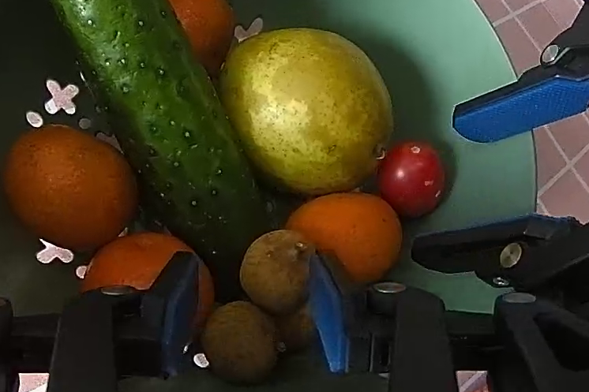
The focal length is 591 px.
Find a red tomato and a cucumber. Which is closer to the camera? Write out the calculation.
Red tomato: at (412, 177), depth: about 21.3 cm
Cucumber: at (148, 78), depth: about 18.4 cm
Compare the depths: 18.4 < 21.3
Closer to the camera: cucumber
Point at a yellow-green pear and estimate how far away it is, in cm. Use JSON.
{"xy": [306, 111], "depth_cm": 19.9}
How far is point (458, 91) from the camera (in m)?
0.229
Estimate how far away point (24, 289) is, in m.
0.148
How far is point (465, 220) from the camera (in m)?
0.207
